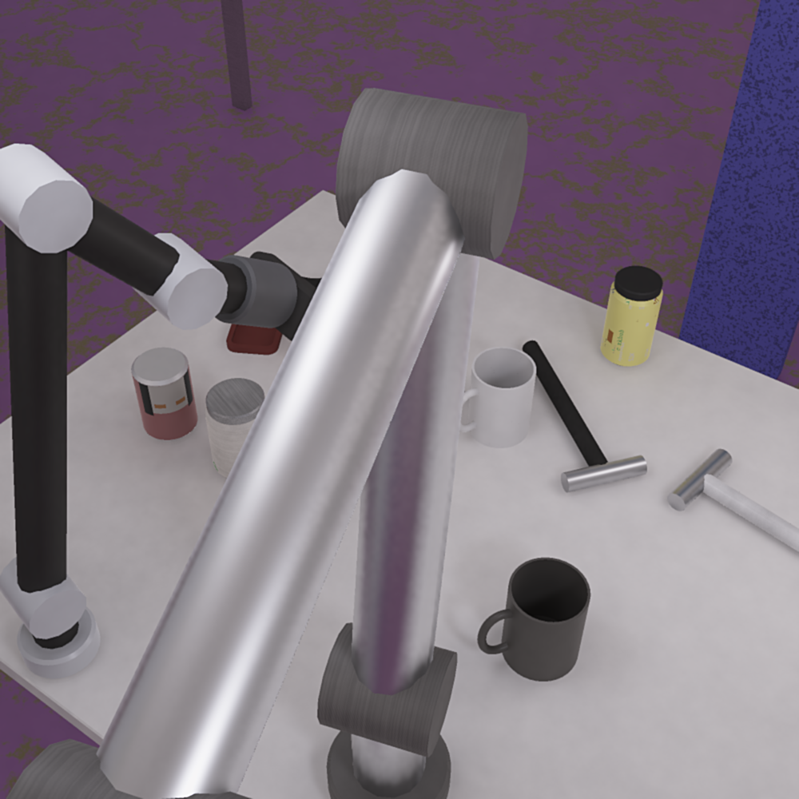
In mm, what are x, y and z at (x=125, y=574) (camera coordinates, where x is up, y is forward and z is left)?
(-211, 1323, 330)

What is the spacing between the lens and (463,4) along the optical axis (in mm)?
4564

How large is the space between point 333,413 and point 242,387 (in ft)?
2.593

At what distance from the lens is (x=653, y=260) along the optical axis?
3.304m

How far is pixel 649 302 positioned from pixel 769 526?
348 millimetres

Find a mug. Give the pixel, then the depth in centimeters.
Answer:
(546, 602), 125.8 centimeters

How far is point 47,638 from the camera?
1166mm

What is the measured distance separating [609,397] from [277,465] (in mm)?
1018

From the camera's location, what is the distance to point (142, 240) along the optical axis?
96.8 centimetres

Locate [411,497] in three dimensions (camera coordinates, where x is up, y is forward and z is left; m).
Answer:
(-0.075, 0.841, -0.010)

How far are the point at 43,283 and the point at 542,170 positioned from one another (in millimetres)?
2912

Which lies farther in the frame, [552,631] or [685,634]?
[685,634]

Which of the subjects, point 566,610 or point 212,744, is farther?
point 566,610

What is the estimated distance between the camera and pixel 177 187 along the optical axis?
3570 millimetres

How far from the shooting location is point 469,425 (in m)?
1.466

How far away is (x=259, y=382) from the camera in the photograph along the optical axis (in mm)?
1567

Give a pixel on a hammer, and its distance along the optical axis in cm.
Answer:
[730,498], 138.6 cm

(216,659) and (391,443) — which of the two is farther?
(391,443)

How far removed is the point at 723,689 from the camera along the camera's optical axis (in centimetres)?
121.5
